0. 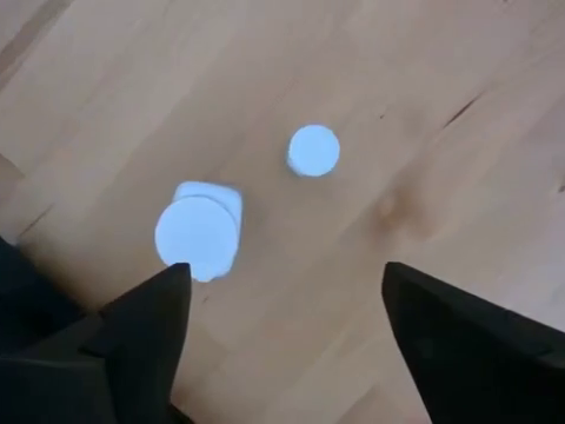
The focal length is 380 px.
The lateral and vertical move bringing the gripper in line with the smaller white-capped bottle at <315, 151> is 0.024 m right and 0.019 m up.
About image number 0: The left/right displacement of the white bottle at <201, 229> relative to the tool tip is 0.033 m left.
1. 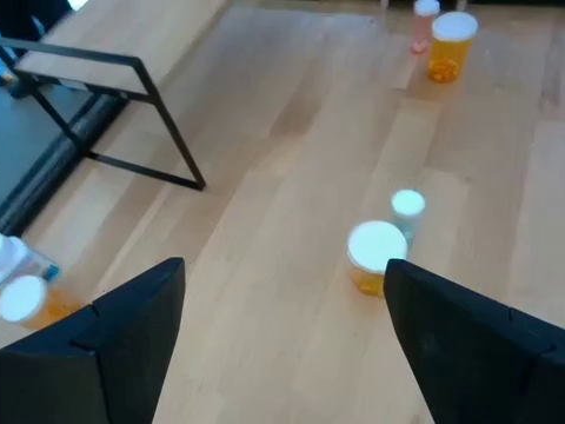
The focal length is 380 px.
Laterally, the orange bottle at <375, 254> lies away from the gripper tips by 0.090 m right.
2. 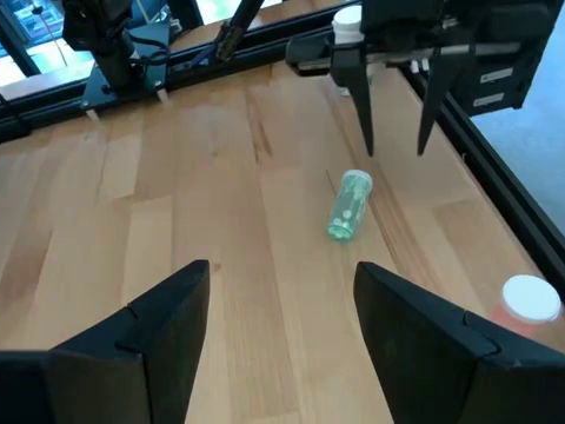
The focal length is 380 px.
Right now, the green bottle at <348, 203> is 0.232 m from the gripper tips.
